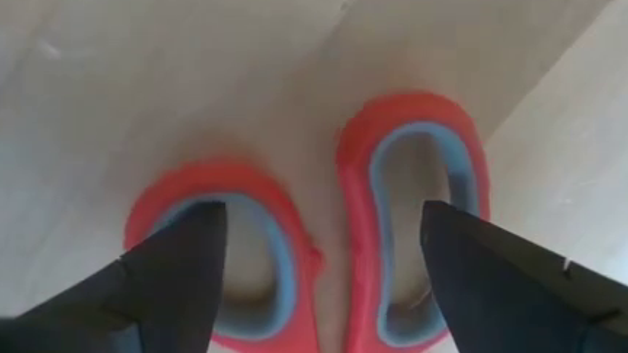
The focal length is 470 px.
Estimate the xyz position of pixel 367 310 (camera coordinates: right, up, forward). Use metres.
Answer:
(0.012, -0.031, 0.114)

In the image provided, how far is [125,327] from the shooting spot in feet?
0.195

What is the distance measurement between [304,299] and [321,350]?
2.4 centimetres

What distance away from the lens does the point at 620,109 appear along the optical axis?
0.118 meters

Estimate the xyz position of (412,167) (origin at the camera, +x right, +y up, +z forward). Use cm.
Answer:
(2.1, 0.2, 10.7)

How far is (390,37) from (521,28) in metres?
0.029

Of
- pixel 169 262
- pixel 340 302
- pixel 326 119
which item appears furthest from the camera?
pixel 340 302

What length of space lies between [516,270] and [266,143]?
0.051 meters

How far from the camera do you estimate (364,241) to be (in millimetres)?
108

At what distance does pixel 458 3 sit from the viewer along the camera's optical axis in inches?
3.76

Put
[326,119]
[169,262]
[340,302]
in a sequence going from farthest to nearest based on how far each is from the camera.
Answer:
[340,302], [326,119], [169,262]

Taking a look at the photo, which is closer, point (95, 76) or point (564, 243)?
point (95, 76)

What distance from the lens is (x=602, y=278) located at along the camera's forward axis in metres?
0.070

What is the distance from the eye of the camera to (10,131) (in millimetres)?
83

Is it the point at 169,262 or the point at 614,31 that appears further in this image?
the point at 614,31

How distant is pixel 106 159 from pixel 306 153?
0.041 metres

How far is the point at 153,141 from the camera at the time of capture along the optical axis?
91 millimetres

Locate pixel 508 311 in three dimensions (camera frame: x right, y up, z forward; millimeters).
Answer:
(29, -20, 74)

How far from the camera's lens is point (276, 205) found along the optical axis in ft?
0.327

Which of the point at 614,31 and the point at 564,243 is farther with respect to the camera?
the point at 564,243

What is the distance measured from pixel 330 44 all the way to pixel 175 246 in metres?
0.048

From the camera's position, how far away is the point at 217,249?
96 mm

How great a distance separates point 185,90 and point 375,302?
0.214ft
